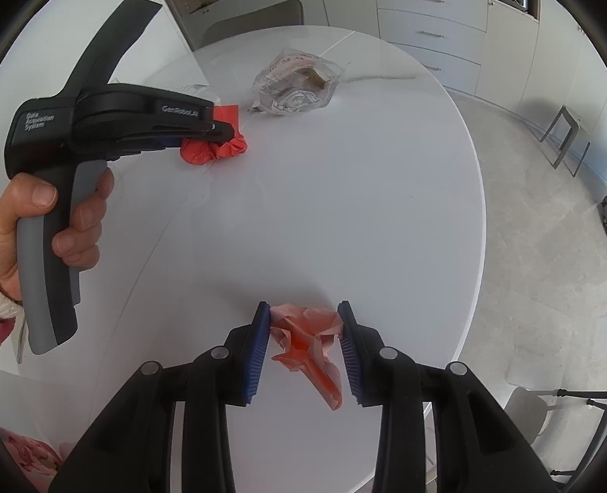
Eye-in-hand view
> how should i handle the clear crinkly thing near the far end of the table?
pinch it lightly by an edge, since it looks thin and could crush easily.
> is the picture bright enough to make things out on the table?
yeah, it's bright enough, and the things on the table are easy to see.
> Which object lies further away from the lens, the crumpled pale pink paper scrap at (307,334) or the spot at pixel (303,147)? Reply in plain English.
The spot at pixel (303,147) is further.
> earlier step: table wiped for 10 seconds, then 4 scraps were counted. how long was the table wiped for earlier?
10 seconds
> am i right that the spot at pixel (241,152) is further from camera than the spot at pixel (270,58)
No
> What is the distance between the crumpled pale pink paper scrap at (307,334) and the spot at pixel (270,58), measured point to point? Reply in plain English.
Around 0.452 meters, point to point.
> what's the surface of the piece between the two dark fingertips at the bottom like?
it's creased and crumpled, with lots of uneven folds.
